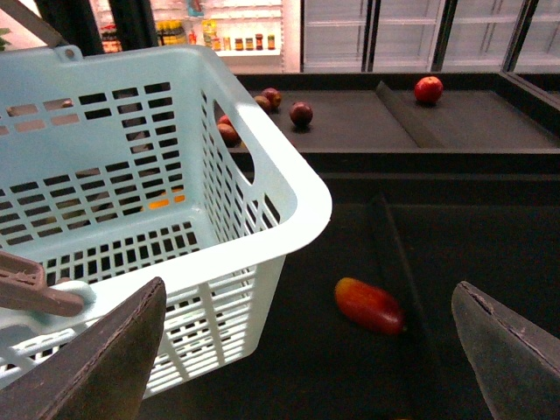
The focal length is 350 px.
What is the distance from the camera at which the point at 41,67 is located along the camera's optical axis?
0.30m

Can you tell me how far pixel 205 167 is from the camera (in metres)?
0.40

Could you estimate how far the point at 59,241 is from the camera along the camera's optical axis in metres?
0.39

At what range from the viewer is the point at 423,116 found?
1.12m

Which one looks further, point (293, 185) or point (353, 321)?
point (353, 321)

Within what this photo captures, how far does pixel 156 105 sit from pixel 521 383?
37.8 centimetres

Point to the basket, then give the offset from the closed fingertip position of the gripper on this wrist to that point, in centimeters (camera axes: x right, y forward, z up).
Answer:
[263, 201], offset (-1.9, 13.8, 3.1)

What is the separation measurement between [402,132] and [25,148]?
98.0 cm

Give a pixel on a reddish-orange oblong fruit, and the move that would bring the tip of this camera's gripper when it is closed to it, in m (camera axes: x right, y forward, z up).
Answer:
(369,304), offset (0.133, 0.446, -0.120)

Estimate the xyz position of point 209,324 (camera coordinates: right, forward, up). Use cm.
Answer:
(-4.5, 21.9, -6.9)

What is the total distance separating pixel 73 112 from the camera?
332 millimetres

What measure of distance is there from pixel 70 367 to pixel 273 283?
0.498ft

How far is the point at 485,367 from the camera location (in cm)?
8.6

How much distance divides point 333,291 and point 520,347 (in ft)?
1.75

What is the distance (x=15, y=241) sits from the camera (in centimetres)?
37.8

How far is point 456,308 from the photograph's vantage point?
3.92 inches

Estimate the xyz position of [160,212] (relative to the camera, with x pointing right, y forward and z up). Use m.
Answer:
(-0.148, 0.429, 0.003)

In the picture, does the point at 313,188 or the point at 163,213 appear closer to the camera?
the point at 313,188

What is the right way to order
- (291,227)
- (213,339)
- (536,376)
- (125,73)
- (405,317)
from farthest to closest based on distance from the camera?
1. (405,317)
2. (125,73)
3. (213,339)
4. (291,227)
5. (536,376)
